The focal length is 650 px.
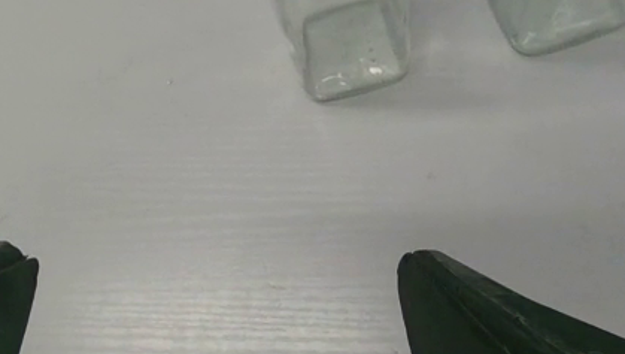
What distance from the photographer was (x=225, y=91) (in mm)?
336

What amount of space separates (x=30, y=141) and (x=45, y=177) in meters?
0.026

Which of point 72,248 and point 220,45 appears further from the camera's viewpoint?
point 220,45

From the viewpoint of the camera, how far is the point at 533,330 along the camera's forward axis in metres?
0.099

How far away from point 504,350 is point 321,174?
0.213 m

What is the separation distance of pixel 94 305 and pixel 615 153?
0.248 meters

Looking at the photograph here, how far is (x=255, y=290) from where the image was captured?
297mm

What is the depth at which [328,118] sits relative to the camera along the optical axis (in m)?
0.322

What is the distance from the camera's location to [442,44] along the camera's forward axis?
327 mm

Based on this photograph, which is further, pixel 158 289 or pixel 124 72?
pixel 124 72

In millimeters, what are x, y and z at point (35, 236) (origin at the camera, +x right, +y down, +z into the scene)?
(-147, 32, 323)

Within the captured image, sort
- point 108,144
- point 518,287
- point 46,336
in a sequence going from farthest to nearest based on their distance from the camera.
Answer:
point 108,144 > point 46,336 > point 518,287

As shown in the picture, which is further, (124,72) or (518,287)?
(124,72)

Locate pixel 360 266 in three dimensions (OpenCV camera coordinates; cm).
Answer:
(2.0, 4.0, 29.5)

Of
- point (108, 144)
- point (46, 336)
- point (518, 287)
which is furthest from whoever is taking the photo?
point (108, 144)

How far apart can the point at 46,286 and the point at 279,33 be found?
0.179 m

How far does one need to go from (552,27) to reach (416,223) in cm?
11.3

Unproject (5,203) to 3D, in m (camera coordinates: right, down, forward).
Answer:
(-0.168, 0.015, 0.333)

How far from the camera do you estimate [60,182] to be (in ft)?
1.089

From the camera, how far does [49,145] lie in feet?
1.119

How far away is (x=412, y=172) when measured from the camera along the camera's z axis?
0.306 m

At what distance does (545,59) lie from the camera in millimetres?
317

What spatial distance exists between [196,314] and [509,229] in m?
0.145
